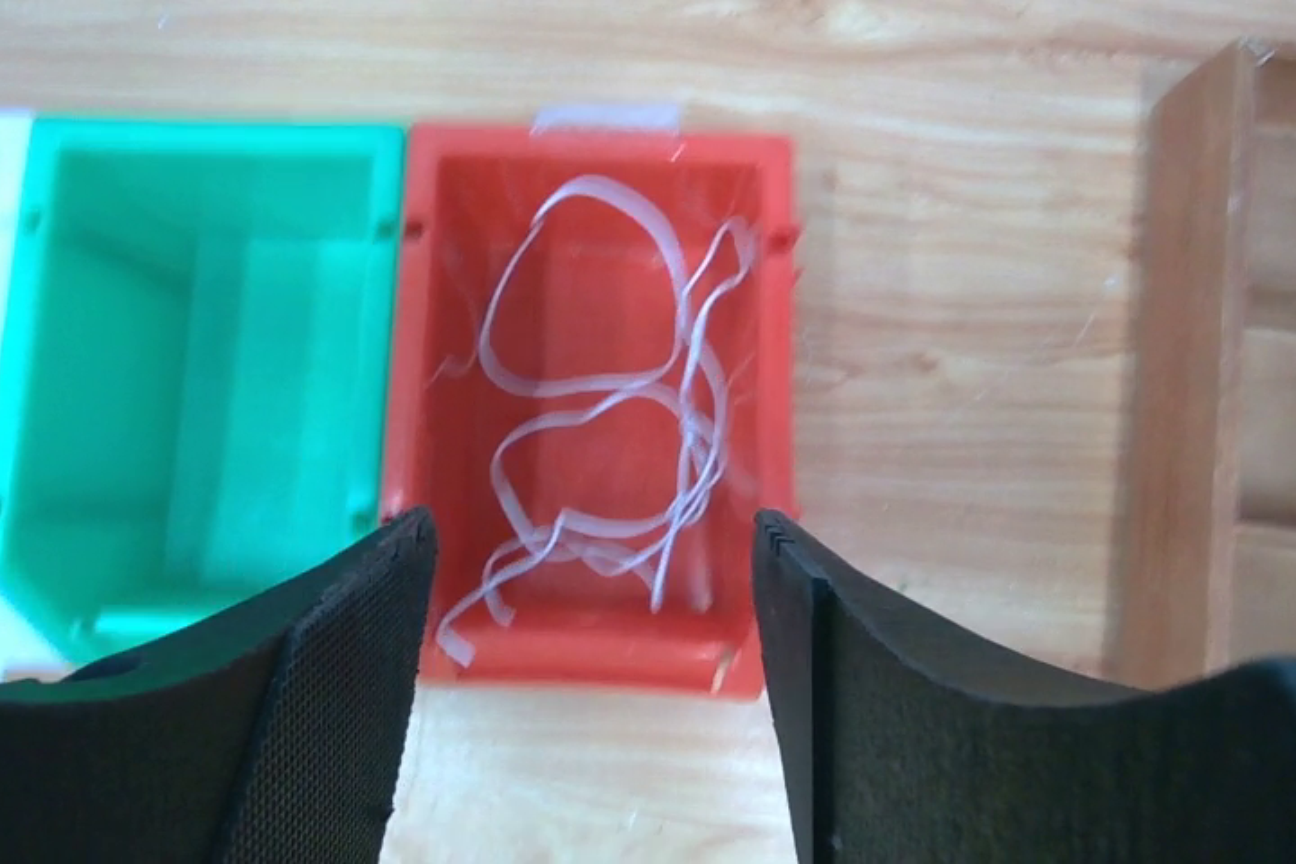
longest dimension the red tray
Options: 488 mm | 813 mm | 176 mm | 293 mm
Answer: 176 mm
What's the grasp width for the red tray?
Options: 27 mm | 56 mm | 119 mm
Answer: 119 mm
